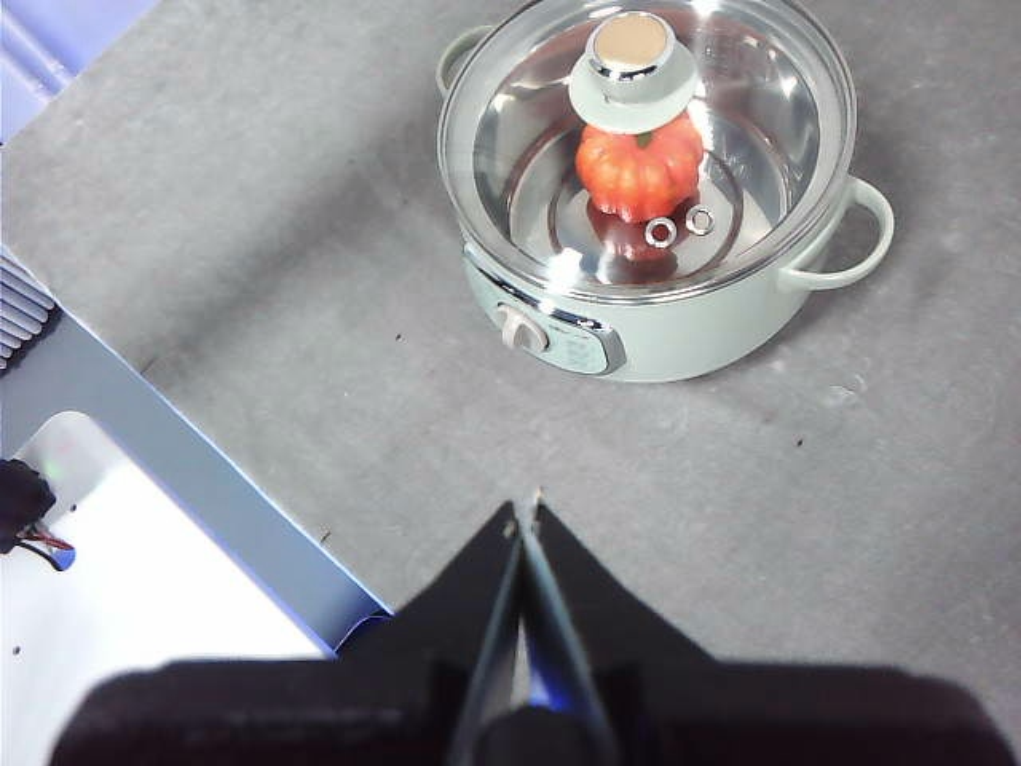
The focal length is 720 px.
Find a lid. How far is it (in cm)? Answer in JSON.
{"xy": [752, 114], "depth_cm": 47.1}
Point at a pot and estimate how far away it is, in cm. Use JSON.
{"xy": [662, 240], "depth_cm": 48.6}
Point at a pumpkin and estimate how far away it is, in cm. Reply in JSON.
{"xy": [638, 160], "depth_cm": 44.4}
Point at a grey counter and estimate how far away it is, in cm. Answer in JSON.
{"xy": [289, 289], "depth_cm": 59.1}
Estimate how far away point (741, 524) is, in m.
0.460
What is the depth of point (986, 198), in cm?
51.0
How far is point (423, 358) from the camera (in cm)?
54.6
